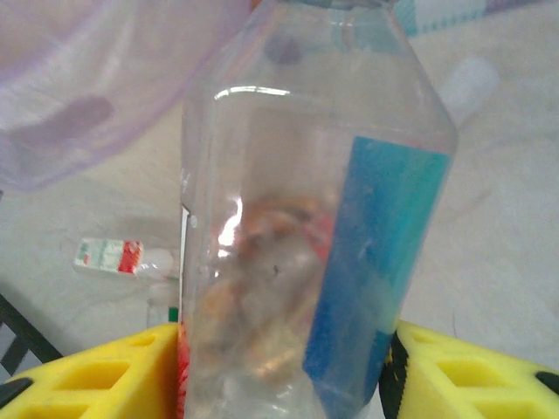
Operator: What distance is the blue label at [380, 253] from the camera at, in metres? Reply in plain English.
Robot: The distance from the camera to the blue label at [380, 253] is 0.069 m.
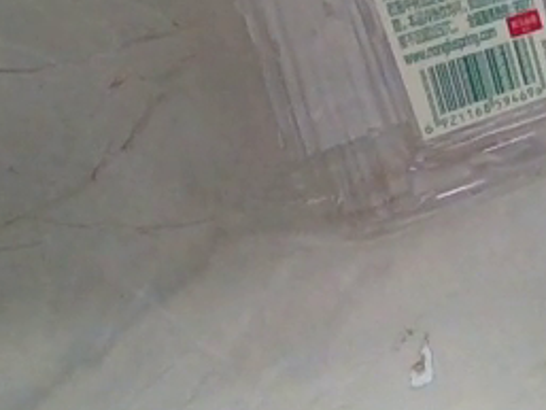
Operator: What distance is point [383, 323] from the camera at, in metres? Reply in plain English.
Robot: The distance from the camera to point [383, 323] is 0.181 m.
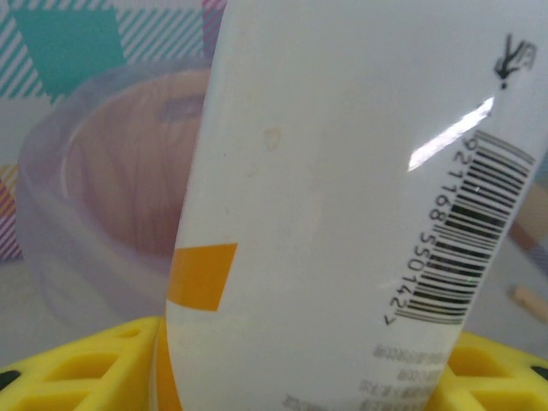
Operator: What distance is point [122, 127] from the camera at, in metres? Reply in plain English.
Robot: The distance from the camera to point [122, 127] is 0.333 m.
